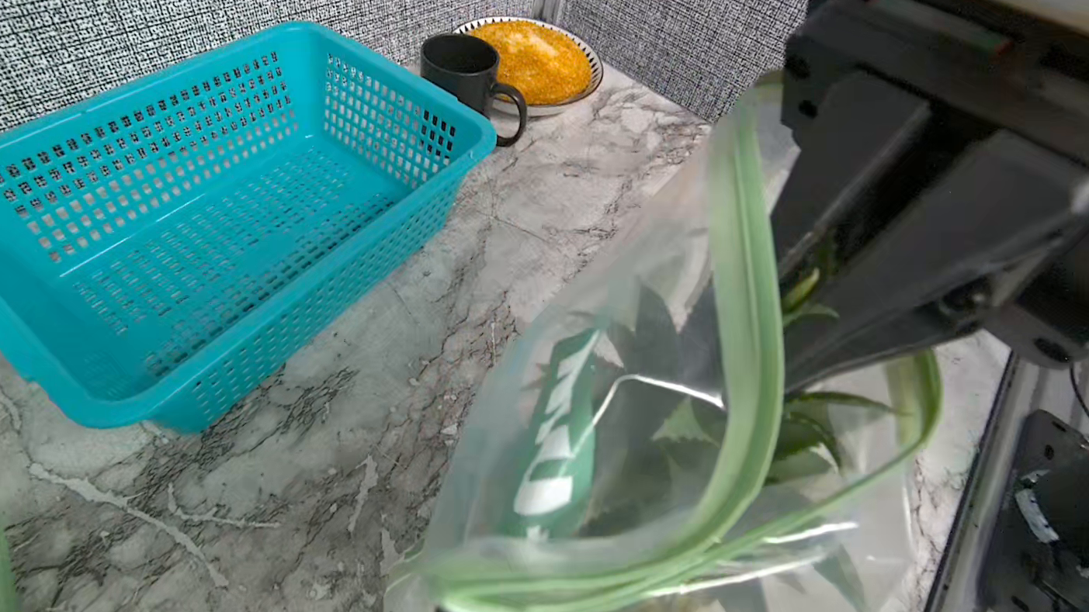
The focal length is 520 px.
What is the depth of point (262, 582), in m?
0.313
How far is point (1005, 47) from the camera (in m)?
0.108
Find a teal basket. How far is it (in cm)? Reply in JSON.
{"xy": [193, 223], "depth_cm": 47.6}
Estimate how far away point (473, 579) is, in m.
0.081
